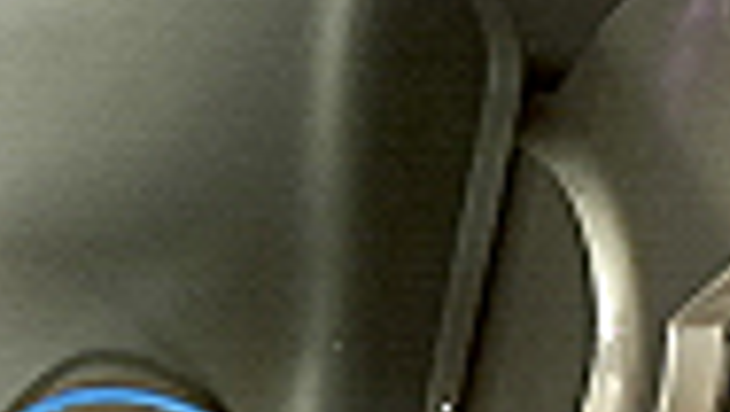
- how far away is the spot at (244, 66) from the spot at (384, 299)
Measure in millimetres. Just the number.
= 76
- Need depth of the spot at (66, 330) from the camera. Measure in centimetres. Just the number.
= 18.7
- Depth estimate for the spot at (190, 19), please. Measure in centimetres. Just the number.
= 19.3
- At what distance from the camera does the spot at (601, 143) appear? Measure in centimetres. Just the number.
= 16.8
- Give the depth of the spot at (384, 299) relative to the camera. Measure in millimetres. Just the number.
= 202
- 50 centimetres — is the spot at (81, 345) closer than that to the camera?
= yes
